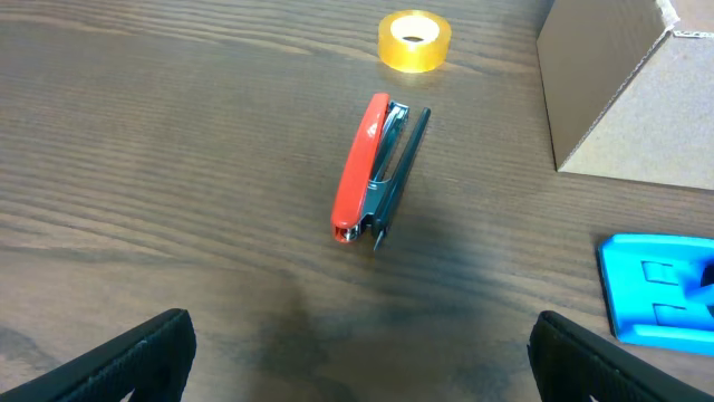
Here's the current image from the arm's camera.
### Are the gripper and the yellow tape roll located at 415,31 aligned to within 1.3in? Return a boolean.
False

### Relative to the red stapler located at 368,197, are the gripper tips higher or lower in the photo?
Lower.

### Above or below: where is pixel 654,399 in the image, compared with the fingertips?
Below.

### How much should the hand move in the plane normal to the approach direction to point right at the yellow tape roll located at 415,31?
0.043m to the right, then 0.067m up.

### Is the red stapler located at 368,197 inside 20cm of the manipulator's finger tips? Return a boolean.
True

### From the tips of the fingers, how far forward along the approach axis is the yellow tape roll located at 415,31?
0.241m.

